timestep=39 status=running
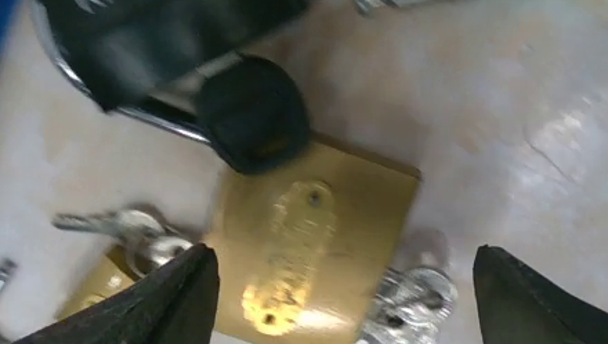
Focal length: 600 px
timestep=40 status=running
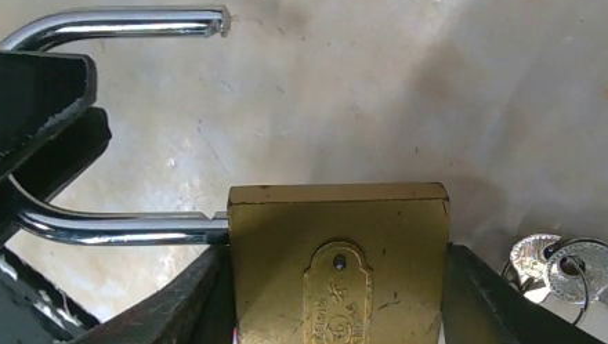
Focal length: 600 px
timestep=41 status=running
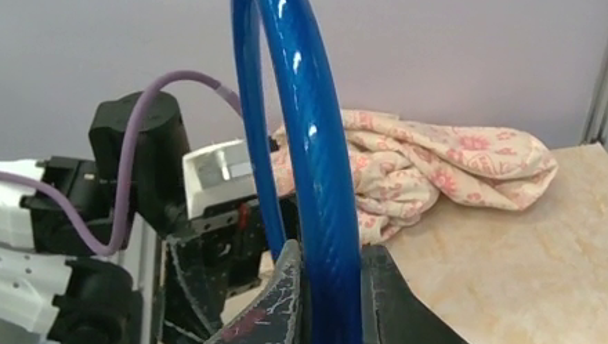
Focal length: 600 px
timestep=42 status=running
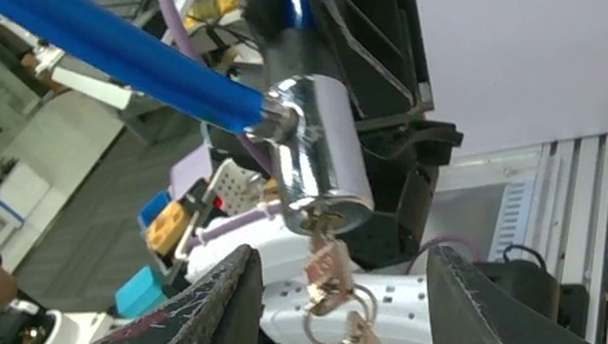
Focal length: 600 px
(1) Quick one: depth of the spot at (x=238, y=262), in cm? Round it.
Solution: 13
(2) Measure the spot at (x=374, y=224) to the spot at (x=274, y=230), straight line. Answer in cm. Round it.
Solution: 11
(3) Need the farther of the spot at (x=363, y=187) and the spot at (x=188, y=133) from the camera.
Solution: spot at (x=188, y=133)
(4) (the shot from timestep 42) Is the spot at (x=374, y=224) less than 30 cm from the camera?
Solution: No
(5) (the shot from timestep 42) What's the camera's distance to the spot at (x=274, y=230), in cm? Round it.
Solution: 46
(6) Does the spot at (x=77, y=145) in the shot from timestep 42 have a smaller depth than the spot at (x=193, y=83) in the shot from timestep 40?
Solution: No
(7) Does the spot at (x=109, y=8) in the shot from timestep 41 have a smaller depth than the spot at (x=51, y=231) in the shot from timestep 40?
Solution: No
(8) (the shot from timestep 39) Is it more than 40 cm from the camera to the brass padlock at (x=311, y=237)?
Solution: No
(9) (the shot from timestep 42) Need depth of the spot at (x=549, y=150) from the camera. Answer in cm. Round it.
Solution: 72
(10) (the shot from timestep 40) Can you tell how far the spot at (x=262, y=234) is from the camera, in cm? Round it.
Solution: 13
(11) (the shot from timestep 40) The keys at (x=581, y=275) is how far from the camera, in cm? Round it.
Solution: 14
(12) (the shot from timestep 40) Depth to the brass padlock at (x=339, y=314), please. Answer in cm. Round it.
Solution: 14
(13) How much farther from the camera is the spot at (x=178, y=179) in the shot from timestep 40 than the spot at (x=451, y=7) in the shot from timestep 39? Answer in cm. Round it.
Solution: 5
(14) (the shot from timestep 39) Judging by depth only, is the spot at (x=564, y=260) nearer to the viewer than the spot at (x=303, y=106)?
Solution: No
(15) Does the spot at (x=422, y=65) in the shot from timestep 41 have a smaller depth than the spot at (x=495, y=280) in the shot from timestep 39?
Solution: No
